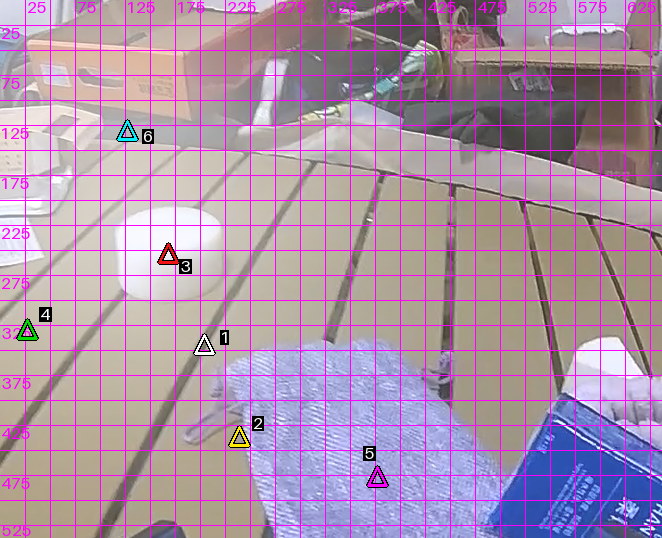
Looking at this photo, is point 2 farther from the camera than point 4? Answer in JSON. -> {"value": false}
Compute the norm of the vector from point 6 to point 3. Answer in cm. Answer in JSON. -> {"value_cm": 33.7}
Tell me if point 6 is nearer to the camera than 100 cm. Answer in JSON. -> {"value": true}
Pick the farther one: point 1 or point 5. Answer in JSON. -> {"value": "point 1"}
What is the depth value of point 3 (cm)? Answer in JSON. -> {"value_cm": 32.7}
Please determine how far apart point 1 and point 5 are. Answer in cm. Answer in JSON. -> {"value_cm": 12.5}
